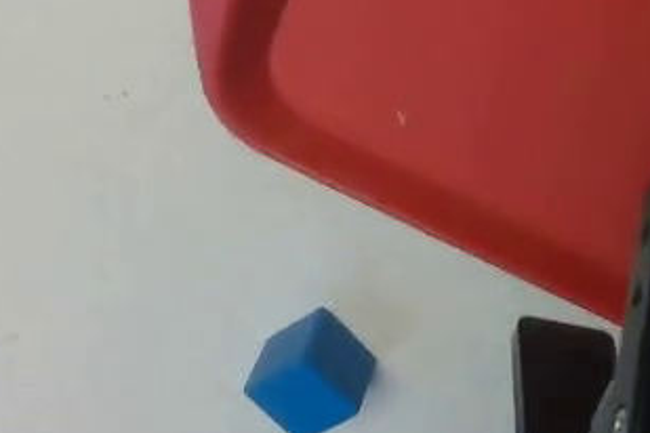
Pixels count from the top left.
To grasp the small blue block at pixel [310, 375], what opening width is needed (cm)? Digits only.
3.9

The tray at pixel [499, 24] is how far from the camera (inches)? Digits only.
14.4

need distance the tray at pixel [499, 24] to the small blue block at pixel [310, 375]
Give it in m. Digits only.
0.131

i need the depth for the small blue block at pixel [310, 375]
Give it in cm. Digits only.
41.9

